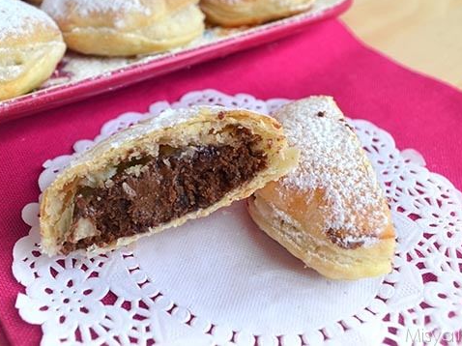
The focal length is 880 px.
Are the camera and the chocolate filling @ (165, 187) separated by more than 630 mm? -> no
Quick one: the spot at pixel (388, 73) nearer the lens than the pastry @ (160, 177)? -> no
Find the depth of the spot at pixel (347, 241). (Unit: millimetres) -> 261 mm, roughly.
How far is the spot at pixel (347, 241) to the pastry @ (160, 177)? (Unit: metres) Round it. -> About 0.06 m apart.
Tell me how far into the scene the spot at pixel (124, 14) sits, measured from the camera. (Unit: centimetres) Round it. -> Its depth is about 34 cm.
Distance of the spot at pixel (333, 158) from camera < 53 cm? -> yes
